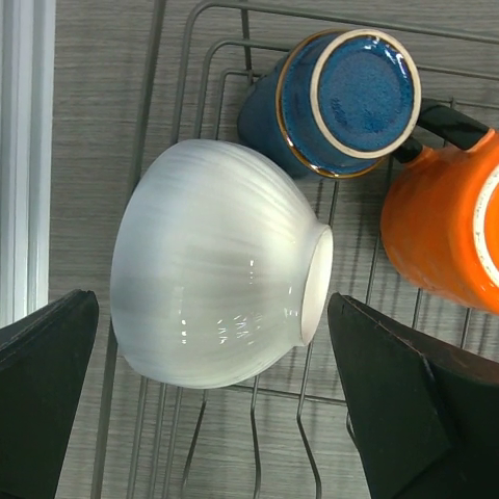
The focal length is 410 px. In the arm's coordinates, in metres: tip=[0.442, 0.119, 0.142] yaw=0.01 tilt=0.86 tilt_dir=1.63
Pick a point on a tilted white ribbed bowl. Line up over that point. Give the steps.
Tilted white ribbed bowl: at (210, 281)
Spot straight below the gripper: (212, 301)
Gap right in the image ≈ -0.001 m
Gap up in the image ≈ 0.008 m
Image right, in the arm's axes = (cos(yaw), sin(yaw)) = (cos(0.01), sin(0.01)) = (1.000, 0.010)
Image up, in the arm's axes = (-sin(yaw), cos(yaw)) = (-0.010, 1.000)
Move = gap right × image right + gap up × image up = -0.001 × (1.000, 0.010) + 0.008 × (-0.010, 1.000) = (-0.001, 0.008) m
Goal = tip + move = (0.442, 0.119) + (-0.001, 0.008) = (0.441, 0.127) m
Length of the move = √((-0.001)² + 0.008²) = 0.008 m
Lined up to begin with (within 0.02 m)? 0.008 < 0.02, so yes
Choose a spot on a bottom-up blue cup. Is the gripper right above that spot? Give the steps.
Bottom-up blue cup: at (350, 88)
Spot straight below the gripper: (212, 301)
Gap right in the image ≈ 0.054 m
Gap up in the image ≈ 0.082 m
Image right, in the arm's axes = (cos(yaw), sin(yaw)) = (cos(0.01), sin(0.01)) = (1.000, 0.010)
Image up, in the arm's axes = (-sin(yaw), cos(yaw)) = (-0.010, 1.000)
Move = gap right × image right + gap up × image up = 0.054 × (1.000, 0.010) + 0.082 × (-0.010, 1.000) = (0.053, 0.083) m
Goal = tip + move = (0.442, 0.119) + (0.053, 0.083) = (0.495, 0.202) m
Length of the move = √(0.053² + 0.083²) = 0.098 m
Lined up (within 0.02 m)? 0.098 ≥ 0.02, so no
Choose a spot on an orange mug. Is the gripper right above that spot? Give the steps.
Orange mug: at (449, 239)
Spot straight below the gripper: (212, 301)
Gap right in the image ≈ 0.094 m
Gap up in the image ≈ 0.023 m
Image right, in the arm's axes = (cos(yaw), sin(yaw)) = (cos(0.01), sin(0.01)) = (1.000, 0.010)
Image up, in the arm's axes = (-sin(yaw), cos(yaw)) = (-0.010, 1.000)
Move = gap right × image right + gap up × image up = 0.094 × (1.000, 0.010) + 0.023 × (-0.010, 1.000) = (0.094, 0.024) m
Goal = tip + move = (0.442, 0.119) + (0.094, 0.024) = (0.536, 0.143) m
Length of the move = √(0.094² + 0.024²) = 0.097 m
Lined up (within 0.02 m)? 0.097 ≥ 0.02, so no
